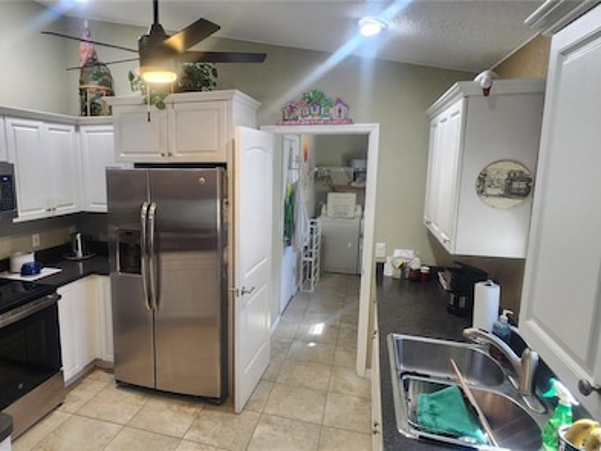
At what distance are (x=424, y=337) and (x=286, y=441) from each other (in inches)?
45.5

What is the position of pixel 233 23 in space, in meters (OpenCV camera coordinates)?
(-0.47, -1.36, 2.69)

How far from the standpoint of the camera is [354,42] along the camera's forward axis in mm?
2746

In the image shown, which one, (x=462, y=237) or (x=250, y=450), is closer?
(x=462, y=237)

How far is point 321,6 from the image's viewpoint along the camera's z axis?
6.77ft

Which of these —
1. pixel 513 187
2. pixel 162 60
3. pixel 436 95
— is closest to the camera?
pixel 162 60

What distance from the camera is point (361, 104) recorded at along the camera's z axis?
10.3ft

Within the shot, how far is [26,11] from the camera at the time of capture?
2901 mm

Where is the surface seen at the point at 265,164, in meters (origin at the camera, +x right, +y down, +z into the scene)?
(-0.29, -0.47, 3.07)

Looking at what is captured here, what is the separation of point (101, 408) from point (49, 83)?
2.70m

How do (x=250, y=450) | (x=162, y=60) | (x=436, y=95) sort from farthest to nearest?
(x=436, y=95)
(x=250, y=450)
(x=162, y=60)

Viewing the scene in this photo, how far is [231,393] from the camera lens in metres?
2.99

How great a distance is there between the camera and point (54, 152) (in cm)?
291

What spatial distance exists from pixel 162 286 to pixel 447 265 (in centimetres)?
209

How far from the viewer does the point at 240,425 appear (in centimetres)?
271

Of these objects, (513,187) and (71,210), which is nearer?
(513,187)

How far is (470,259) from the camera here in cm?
291

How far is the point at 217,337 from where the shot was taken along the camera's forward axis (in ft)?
9.20

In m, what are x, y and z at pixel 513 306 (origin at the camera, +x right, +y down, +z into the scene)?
(1.06, 0.42, 2.28)

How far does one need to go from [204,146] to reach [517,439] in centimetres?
227

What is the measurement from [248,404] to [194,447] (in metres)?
0.57

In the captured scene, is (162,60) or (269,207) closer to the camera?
(162,60)

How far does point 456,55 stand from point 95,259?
3.14 meters
